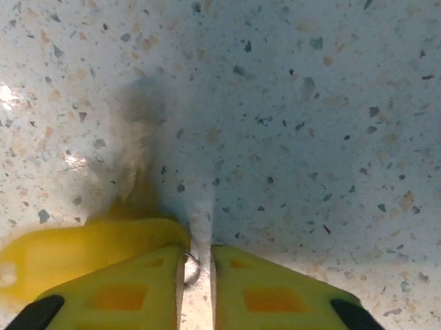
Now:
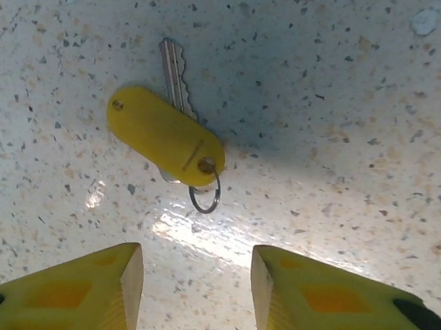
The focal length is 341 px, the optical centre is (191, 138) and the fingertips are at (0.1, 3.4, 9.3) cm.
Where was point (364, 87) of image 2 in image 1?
[377, 243]
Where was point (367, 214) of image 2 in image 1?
out of view
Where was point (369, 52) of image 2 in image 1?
[406, 212]
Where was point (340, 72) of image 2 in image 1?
[364, 216]
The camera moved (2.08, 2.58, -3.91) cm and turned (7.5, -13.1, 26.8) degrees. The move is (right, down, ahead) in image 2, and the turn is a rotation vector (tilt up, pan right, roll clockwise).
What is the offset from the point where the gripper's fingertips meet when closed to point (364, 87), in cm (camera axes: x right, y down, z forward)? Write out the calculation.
Match in image 1: (377, 243)
Lens distortion: small
With the camera's turn undone = (377, 243) rotated by (-7.5, 13.1, -26.8) degrees = (551, 178)
Parallax in x = 551 - 364 = 187 px
Pixels from centre = 551 - 191 = 360 px
Depth = (focal length * move right - pixels from centre * move ahead) / parallax = (341 * 2.08 - 360 * (-3.91)) / 187 = (709.28 - (-1407.6)) / 187 = 2116.88 / 187 = 11.3 cm
Right of the camera = (x - centre x) * depth / focal length = (364 - 191) * 11.3 / 341 = 5.7 cm
Down from the camera = (y - centre y) * depth / focal length = (87 - 138) * 11.3 / 341 = -1.7 cm
From the fingertips = (right, down, depth) - fingertips = (5.7, -1.7, 11.3) - (0.1, 3.4, 9.3) = (5.6, -5.1, 2.0) cm
If I closed now, would that point be between the fingertips? no
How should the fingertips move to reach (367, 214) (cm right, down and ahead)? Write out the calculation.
Match in image 1: out of view, so can't triangulate
Depth ≈ 12.2 cm
Right of the camera = (x - centre x) * depth / focal length = (367 - 191) * 12.2 / 341 = 6.3 cm
Down from the camera = (y - centre y) * depth / focal length = (214 - 138) * 12.2 / 341 = 2.7 cm
From the fingertips = (right, down, depth) - fingertips = (6.3, 2.7, 12.2) - (0.1, 3.4, 9.3) = (6.2, -0.7, 2.9) cm
If I closed now, would that point be between the fingertips? no
